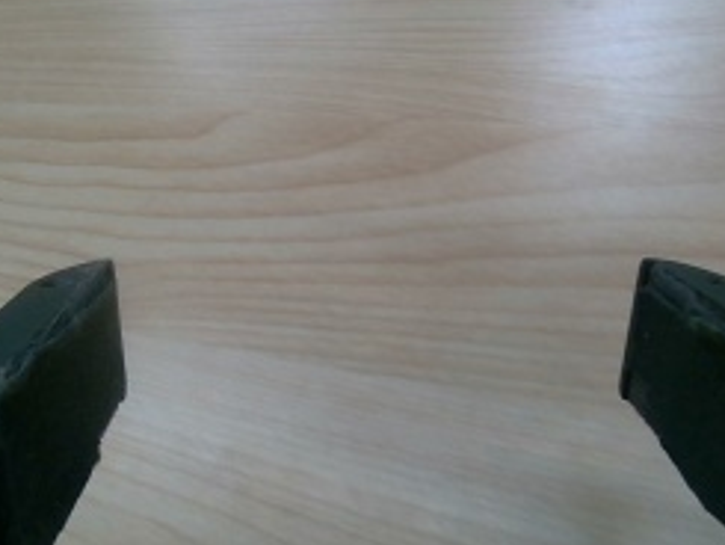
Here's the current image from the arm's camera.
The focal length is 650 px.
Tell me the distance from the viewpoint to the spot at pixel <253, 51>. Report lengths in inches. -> 9.1 in.
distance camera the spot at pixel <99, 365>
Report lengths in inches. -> 3.4 in.
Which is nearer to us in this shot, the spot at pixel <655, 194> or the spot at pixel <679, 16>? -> The spot at pixel <655, 194>.
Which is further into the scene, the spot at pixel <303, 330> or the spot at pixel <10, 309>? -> The spot at pixel <303, 330>.
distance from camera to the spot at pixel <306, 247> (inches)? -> 6.8 in.
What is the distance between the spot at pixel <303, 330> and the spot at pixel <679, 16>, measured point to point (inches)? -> 6.1 in.
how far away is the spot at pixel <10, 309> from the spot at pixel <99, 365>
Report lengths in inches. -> 0.6 in.
